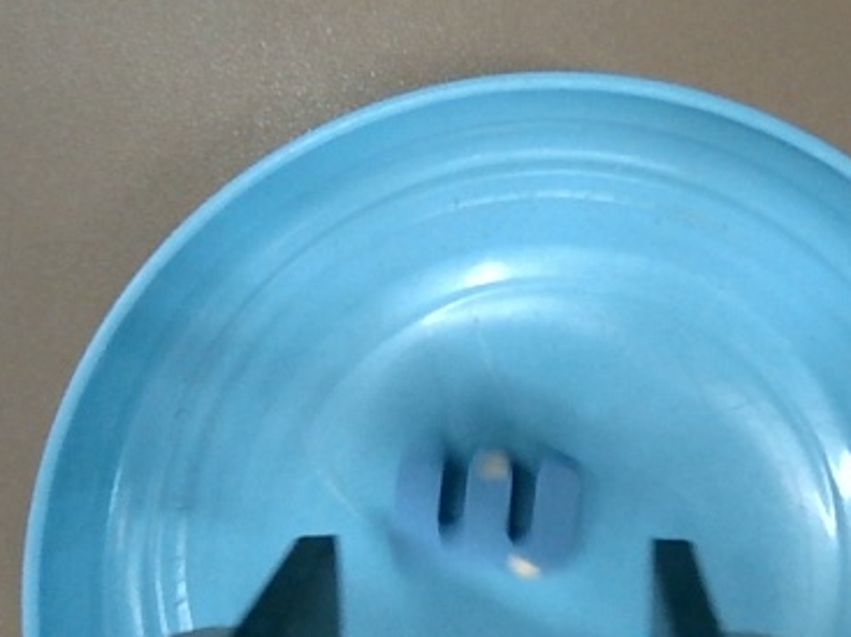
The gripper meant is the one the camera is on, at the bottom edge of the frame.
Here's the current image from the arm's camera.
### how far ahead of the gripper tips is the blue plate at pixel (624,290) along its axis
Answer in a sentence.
For the fingertips to be even with the blue plate at pixel (624,290), the arm must advance 2.3 cm.

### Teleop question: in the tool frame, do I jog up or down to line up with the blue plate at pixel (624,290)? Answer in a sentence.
In gripper coordinates, the vertical direction toward the blue plate at pixel (624,290) is up.

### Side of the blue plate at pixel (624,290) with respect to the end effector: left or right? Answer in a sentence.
Relative to the end effector, the blue plate at pixel (624,290) falls on the right.

